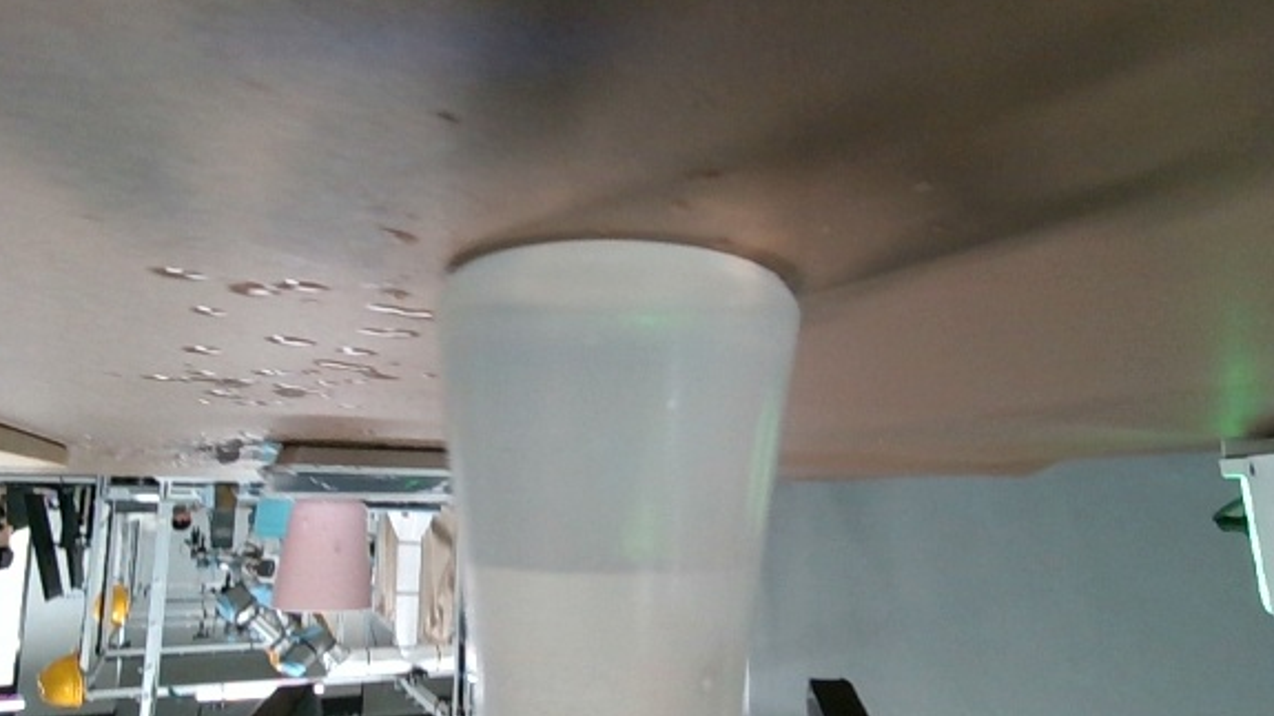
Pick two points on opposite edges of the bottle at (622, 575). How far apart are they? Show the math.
True span: about 5.4 cm
Edges: (461, 575), (758, 575)
Span in the image = 758 - 461 = 297 px
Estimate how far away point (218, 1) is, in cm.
7.5
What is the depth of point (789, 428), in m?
0.468
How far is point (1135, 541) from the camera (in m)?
1.326
